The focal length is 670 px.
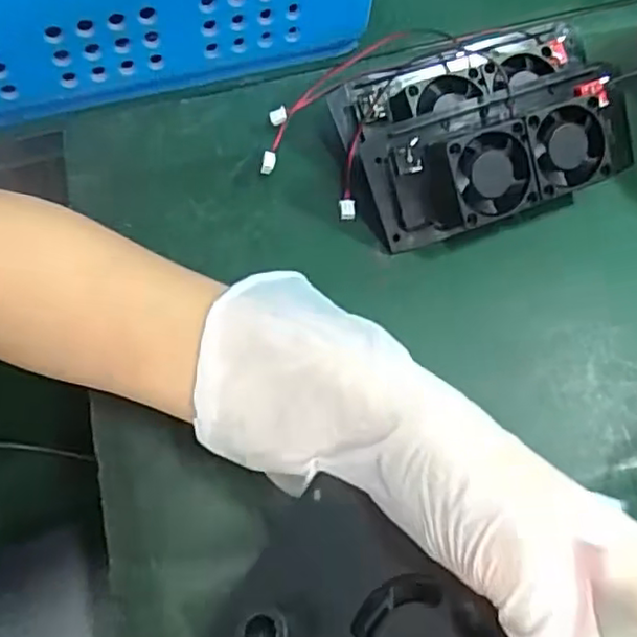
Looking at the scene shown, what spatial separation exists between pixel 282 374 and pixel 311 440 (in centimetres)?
2.1

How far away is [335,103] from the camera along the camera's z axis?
318mm

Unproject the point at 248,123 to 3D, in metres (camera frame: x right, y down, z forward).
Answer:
(-0.037, -0.101, 0.336)

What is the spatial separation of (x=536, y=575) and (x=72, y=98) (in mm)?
302

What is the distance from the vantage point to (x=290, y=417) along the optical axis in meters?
0.199

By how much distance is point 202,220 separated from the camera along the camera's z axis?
310 millimetres

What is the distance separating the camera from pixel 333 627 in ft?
0.602

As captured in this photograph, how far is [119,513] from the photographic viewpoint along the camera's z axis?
0.834ft

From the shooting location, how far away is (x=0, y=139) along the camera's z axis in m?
0.338

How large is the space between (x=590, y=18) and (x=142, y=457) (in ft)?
1.157

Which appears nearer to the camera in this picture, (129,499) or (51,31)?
(129,499)

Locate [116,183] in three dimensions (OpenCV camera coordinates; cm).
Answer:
(-9.9, -6.6, 31.6)

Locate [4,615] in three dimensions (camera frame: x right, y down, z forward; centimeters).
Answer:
(-18.9, 17.6, 41.4)

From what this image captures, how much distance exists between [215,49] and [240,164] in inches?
2.63

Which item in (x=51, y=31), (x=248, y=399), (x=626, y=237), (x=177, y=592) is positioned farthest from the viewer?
(x=626, y=237)

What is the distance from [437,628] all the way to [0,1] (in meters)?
0.284

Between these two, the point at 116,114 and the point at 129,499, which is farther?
the point at 116,114

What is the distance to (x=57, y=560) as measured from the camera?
1.444 feet

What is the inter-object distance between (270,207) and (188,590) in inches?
6.55

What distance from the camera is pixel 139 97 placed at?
34.4cm

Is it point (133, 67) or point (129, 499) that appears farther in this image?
point (133, 67)

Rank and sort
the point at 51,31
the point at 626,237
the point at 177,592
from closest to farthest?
the point at 177,592 < the point at 51,31 < the point at 626,237

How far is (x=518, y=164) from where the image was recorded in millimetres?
299
